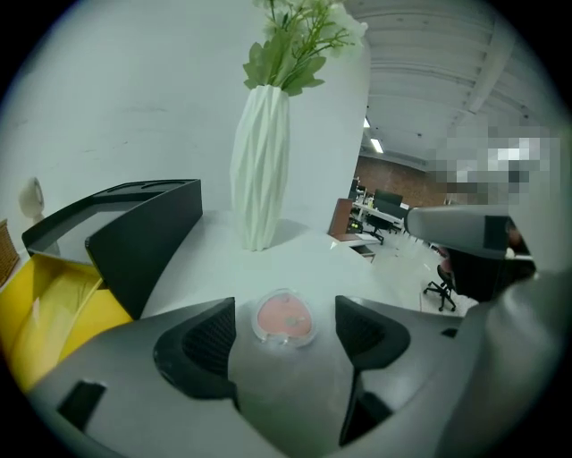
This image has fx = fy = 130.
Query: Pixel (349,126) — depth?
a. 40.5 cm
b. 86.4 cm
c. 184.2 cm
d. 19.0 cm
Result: b
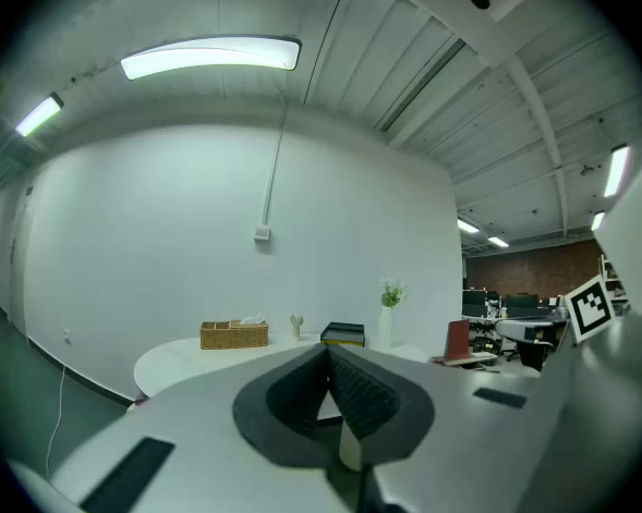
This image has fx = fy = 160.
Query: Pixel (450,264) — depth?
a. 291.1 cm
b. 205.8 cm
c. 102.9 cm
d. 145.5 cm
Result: d
